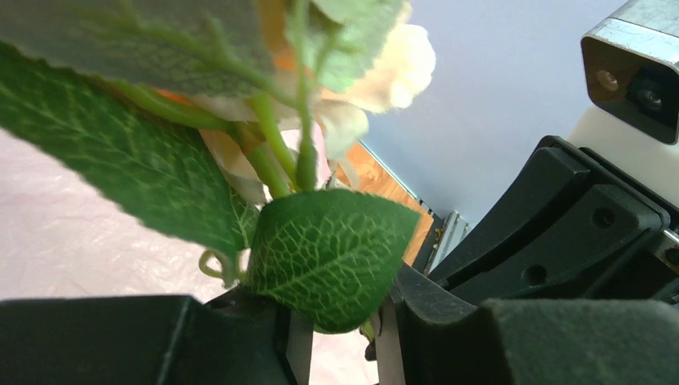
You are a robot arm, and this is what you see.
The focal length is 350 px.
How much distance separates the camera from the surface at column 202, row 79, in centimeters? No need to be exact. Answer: 8 centimeters from the camera.
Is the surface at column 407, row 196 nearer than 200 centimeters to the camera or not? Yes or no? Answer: Yes
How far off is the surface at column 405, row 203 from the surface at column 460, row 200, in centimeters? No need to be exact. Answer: Estimated: 16 centimeters.
